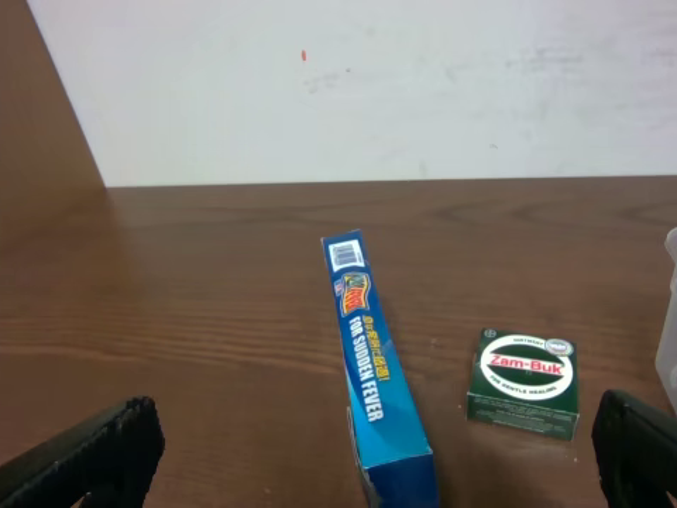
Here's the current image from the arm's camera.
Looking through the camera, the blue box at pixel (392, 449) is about 15.8cm away.
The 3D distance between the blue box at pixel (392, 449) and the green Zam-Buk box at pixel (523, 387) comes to 14.2cm.
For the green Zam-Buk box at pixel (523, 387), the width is 6.0cm.
